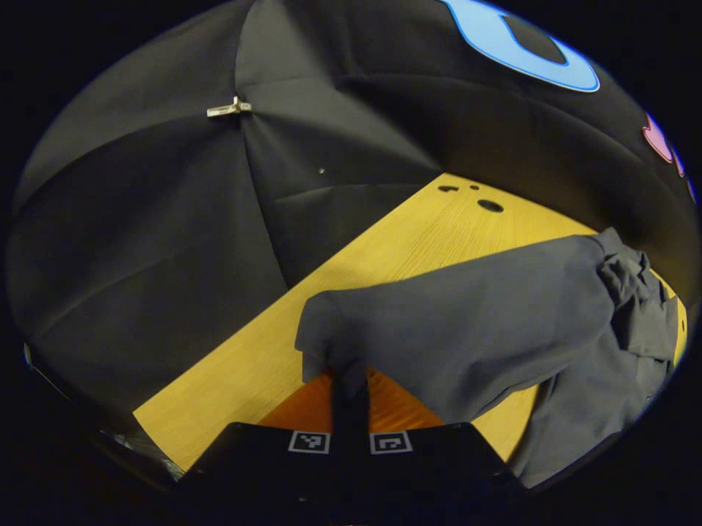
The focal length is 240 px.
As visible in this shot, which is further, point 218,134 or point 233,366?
point 218,134

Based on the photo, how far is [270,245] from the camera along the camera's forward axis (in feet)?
1.811

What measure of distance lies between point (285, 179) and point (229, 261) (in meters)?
0.250

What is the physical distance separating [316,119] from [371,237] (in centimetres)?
35.7

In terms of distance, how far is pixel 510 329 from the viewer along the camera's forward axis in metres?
0.157

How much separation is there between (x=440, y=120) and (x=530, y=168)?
0.709ft

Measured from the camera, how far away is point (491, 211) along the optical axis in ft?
1.159

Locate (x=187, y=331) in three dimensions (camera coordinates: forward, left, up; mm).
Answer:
(460, 411, -191)

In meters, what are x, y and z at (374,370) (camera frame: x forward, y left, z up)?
(0.134, -0.015, -0.077)

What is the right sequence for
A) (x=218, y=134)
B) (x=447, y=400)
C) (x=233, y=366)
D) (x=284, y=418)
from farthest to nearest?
1. (x=218, y=134)
2. (x=233, y=366)
3. (x=447, y=400)
4. (x=284, y=418)

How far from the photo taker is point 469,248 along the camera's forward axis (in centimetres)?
27.1

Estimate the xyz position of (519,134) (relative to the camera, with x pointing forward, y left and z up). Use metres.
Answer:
(0.291, -0.318, 0.282)

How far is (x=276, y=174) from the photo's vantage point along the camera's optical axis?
47.0cm

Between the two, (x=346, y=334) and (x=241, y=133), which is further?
(x=241, y=133)

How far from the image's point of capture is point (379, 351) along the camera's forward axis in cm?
15.8

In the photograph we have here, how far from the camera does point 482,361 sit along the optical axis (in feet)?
0.458

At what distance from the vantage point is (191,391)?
129mm

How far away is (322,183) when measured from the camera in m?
0.510

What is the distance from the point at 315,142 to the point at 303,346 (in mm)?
474

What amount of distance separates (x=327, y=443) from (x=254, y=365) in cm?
12.0

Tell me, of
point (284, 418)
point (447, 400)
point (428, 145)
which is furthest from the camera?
point (428, 145)

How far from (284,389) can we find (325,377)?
44 mm
